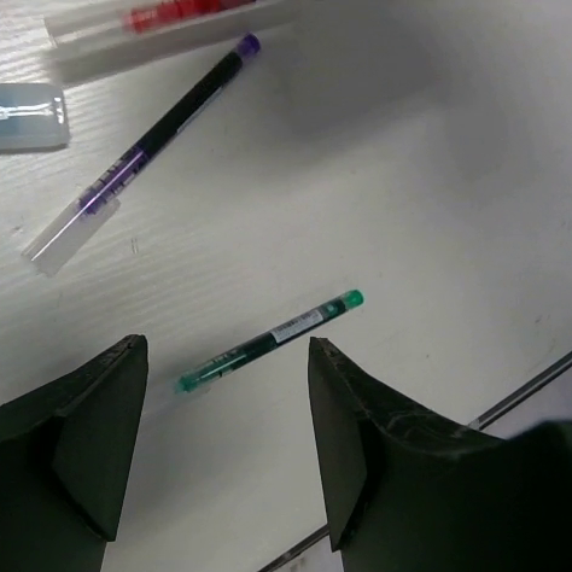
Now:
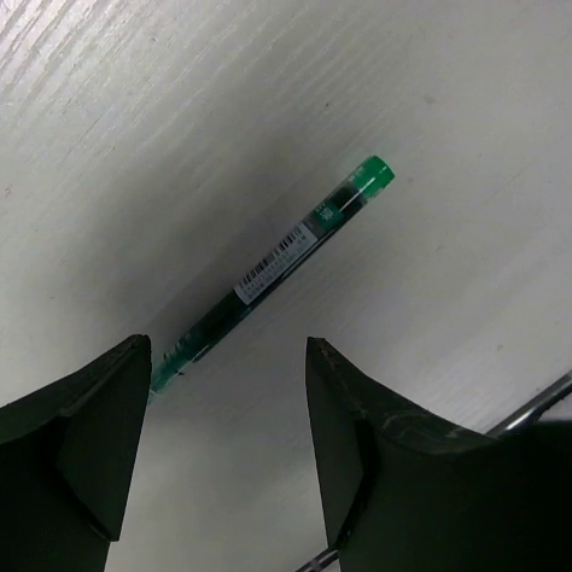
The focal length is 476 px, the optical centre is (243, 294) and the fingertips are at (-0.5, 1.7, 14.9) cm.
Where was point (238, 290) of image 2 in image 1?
[273, 333]
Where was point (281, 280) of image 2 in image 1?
[300, 334]
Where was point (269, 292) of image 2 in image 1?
[292, 339]
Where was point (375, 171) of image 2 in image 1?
[355, 296]
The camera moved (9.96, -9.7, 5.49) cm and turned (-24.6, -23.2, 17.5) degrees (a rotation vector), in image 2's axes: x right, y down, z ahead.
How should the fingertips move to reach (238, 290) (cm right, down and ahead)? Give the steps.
Match in image 1: (273, 333)
Lens distortion: small
With the camera's turn undone = (273, 333) rotated by (24.6, 23.2, -17.5) degrees = (471, 65)
Shift in x = 471 - 238 = 233 px
Pixels from centre = 471 - 243 = 228 px
Depth = (focal length * move right - pixels from centre * move ahead) / shift = (476 * 9.96 - 228 * 5.49) / 233 = (4740.96 - 1251.72) / 233 = 3489.24 / 233 = 15.0 cm
Right of the camera = (x - centre x) * depth / focal length = (238 - 243) * 15.0 / 476 = -0.2 cm
Down from the camera = (y - centre y) * depth / focal length = (290 - 294) * 15.0 / 476 = -0.1 cm
Offset = (right, down, depth) - fingertips = (-0.2, -0.1, 15.0) - (-0.5, 1.7, 14.9) = (0.3, -1.8, 0.1) cm
Would closing now pinch that exact spot? maybe
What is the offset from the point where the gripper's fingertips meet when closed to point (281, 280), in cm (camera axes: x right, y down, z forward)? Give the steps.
Match in image 1: (300, 334)
Lens distortion: small
With the camera's turn undone = (300, 334) rotated by (24.6, 23.2, -17.5) degrees = (507, 53)
Shift in y = 53 - 280 = -227 px
Pixels from centre = 53 - 294 = -241 px
Depth = (focal length * move down - pixels from centre * move ahead) / shift = (476 * (-9.7) - (-241) * 5.49) / (-227) = (-4617.2 - (-1323.09)) / (-227) = -3294.11 / (-227) = 14.5 cm
Right of the camera = (x - centre x) * depth / focal length = (281 - 243) * 14.5 / 476 = 1.2 cm
Down from the camera = (y - centre y) * depth / focal length = (280 - 294) * 14.5 / 476 = -0.4 cm
Offset = (right, down, depth) - fingertips = (1.2, -0.4, 14.5) - (-0.5, 1.7, 14.9) = (1.7, -2.1, -0.4) cm
Would closing now pinch that exact spot? maybe
